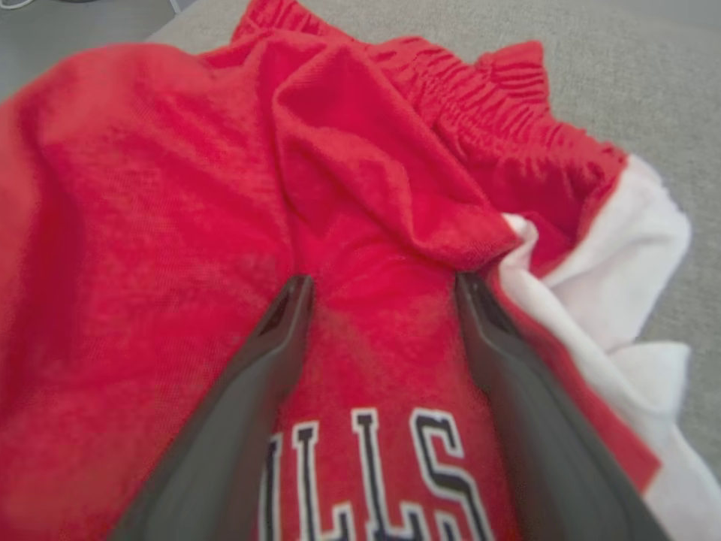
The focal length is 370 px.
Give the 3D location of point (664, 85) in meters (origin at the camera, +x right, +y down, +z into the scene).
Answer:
(0.112, -0.069, 0.120)

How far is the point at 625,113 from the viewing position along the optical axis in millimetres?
115

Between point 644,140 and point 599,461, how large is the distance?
0.106 metres

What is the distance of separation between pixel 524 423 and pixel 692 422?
0.159 feet

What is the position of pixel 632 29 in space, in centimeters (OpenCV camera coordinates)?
(11.6, -10.3, 13.9)

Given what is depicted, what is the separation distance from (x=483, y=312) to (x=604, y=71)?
11.4cm

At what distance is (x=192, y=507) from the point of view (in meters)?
0.056

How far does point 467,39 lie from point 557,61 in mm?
38

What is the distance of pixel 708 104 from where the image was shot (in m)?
0.114

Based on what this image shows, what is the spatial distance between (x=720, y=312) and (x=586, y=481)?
69 millimetres

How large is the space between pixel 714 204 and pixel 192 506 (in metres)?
0.146

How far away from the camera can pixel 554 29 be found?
142mm

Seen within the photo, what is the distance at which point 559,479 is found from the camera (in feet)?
0.177

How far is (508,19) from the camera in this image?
0.149 meters

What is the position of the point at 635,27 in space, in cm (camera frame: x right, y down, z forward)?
(11.8, -10.5, 14.0)

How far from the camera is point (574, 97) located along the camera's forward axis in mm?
120

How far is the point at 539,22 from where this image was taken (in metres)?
0.146

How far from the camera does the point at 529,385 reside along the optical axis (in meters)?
0.067
